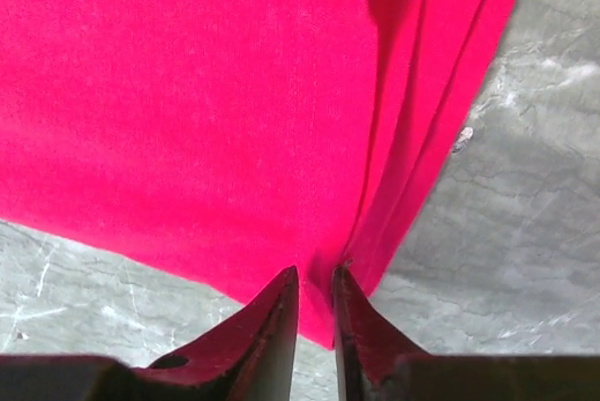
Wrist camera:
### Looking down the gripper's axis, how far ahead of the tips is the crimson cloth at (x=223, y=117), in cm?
approximately 3.2 cm

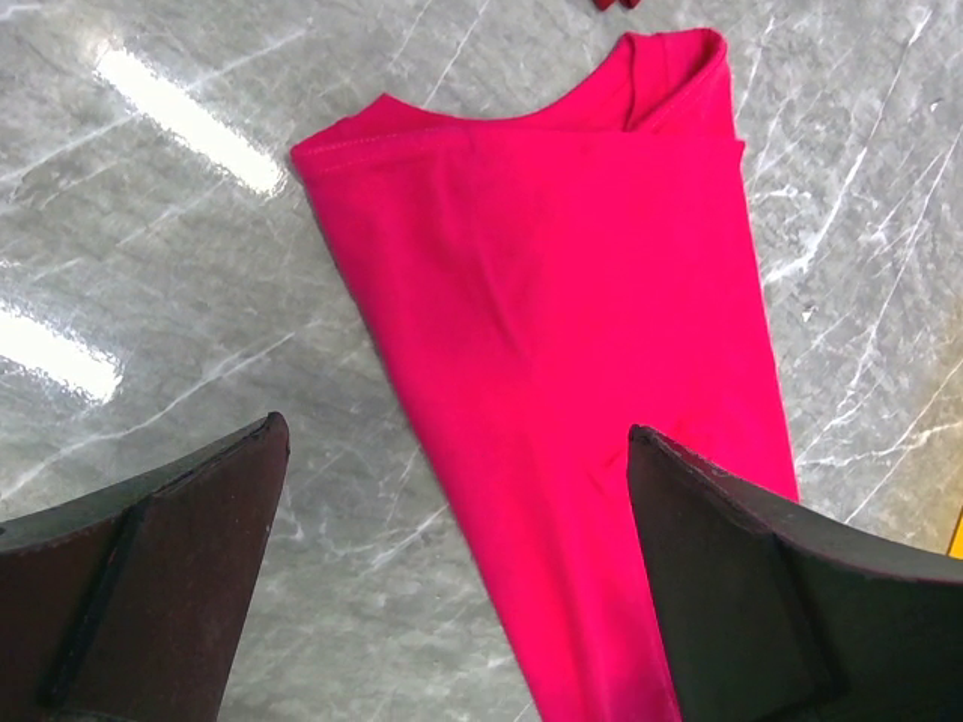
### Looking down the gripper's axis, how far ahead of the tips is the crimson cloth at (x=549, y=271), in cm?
approximately 16.2 cm

